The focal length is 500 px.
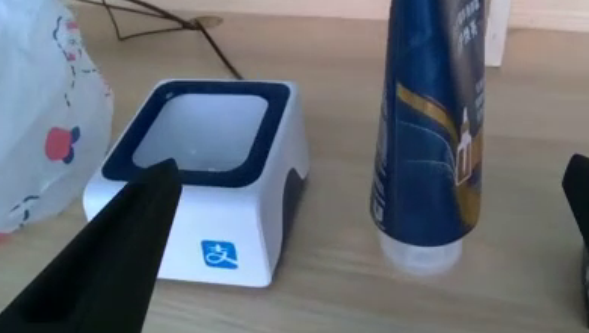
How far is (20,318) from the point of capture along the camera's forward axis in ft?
0.249

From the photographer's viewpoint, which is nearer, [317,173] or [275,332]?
[275,332]

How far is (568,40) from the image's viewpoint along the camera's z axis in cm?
46.2

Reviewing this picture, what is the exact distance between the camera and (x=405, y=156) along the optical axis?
8.06 inches

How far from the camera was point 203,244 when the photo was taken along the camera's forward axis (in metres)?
0.237

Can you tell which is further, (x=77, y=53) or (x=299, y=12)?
(x=299, y=12)

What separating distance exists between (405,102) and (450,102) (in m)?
0.018

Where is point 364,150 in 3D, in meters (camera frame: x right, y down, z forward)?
(0.051, -0.011, 0.354)

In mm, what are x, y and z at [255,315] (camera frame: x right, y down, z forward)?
(-19, 76, 249)

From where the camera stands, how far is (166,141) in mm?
271

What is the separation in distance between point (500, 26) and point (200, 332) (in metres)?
0.346

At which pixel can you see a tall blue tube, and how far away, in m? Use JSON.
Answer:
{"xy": [440, 88], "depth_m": 0.184}

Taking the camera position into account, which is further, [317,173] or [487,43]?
[487,43]

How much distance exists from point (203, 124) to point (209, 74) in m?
0.227

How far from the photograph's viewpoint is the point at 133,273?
93mm

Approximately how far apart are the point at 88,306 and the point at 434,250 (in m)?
0.188

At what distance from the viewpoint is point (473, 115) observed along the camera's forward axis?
206 millimetres

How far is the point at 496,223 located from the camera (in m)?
0.280

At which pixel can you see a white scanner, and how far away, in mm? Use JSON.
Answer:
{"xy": [209, 182], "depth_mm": 236}
